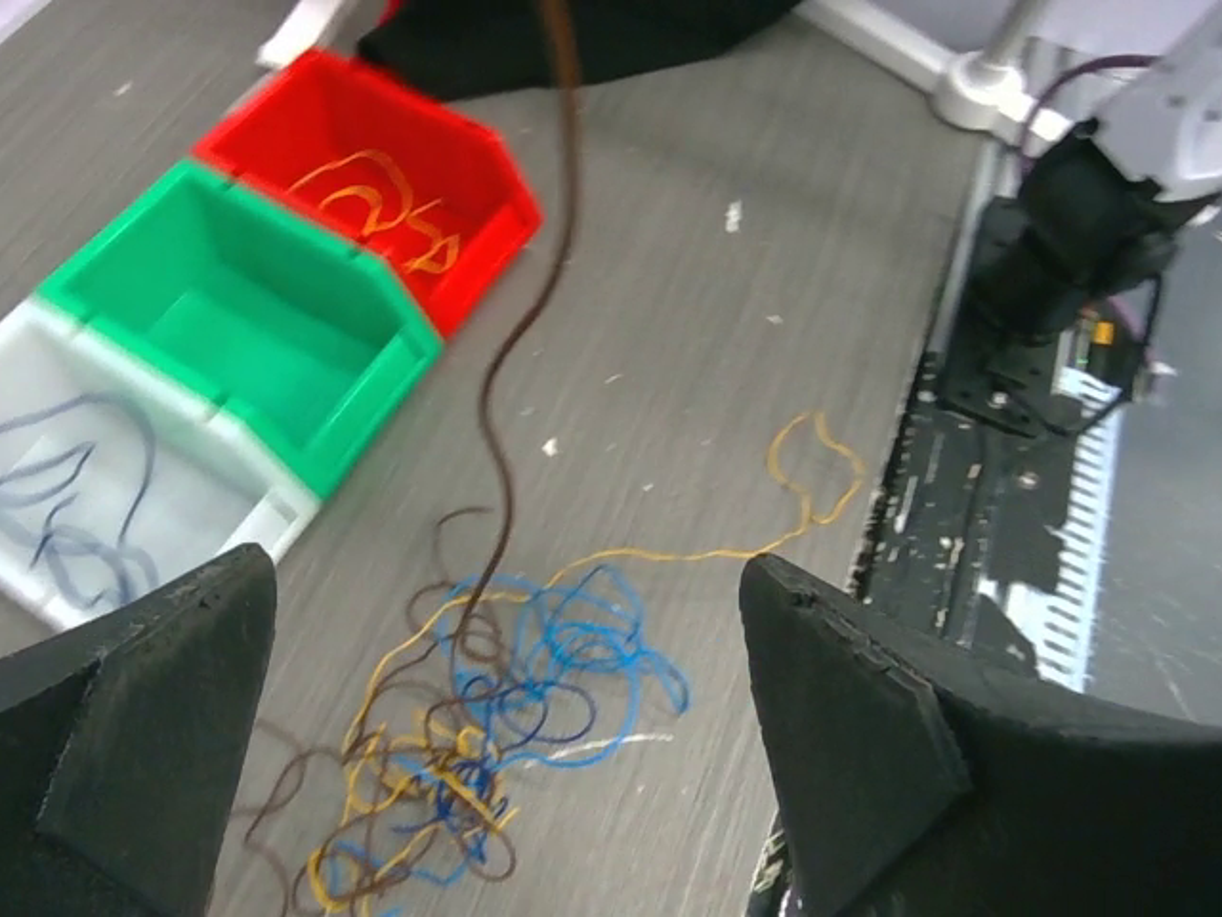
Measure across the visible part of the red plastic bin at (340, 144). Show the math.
Real span: about 18.4 cm
Edges: (265, 87), (508, 263)
Span in the image = sqrt((508 - 265)^2 + (263 - 87)^2) = 300 px
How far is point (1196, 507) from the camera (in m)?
0.515
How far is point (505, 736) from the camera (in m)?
0.427
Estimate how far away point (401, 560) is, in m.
0.464
